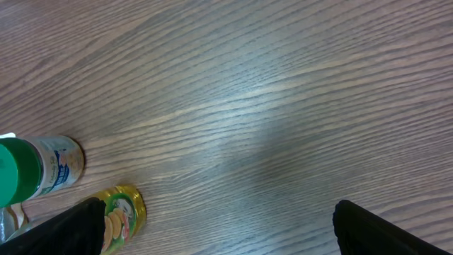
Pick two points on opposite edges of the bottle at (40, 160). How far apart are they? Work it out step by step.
Real size ≈ 6.0 cm
Endpoints: (40, 137), (42, 194)
Size in pixels = sqrt((42 - 40)^2 + (194 - 137)^2) = 57 px
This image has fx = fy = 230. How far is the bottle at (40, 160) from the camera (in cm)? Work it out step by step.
Depth = focal length * real size / size in pixels = 230 * 6.0 / 57 = 24.2 cm
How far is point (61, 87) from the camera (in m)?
0.293
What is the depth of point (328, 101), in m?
0.249
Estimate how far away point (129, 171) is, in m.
0.282
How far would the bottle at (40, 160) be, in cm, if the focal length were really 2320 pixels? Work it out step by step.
Depth = focal length * real size / size in pixels = 2320 * 6.0 / 57 = 244.2 cm
